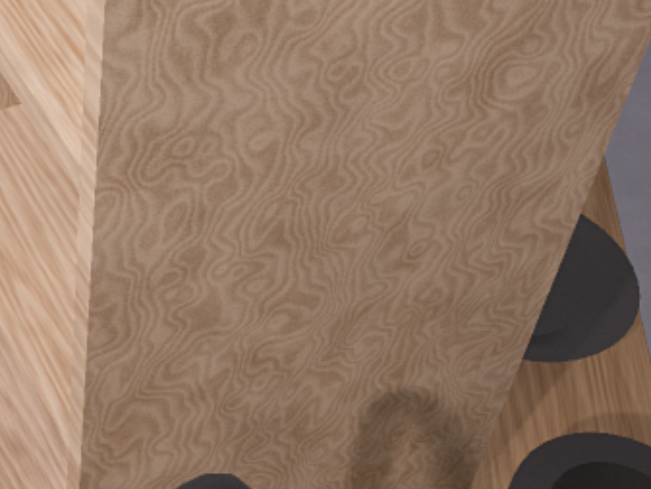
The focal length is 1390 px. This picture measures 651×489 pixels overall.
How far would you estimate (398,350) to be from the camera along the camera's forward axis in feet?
2.096

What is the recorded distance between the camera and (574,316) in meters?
0.907

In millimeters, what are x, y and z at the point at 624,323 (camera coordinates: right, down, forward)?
(184, 49, 889)

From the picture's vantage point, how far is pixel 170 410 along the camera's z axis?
57.0 cm

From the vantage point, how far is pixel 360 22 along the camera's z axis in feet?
1.537

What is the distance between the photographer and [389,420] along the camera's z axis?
682 mm

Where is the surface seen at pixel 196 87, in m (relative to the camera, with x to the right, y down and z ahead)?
(-0.042, -0.051, 0.446)

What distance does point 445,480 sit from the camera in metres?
0.767

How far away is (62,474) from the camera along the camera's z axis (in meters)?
0.749

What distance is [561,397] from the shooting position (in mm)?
862

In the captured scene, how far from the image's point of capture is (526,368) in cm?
87.4
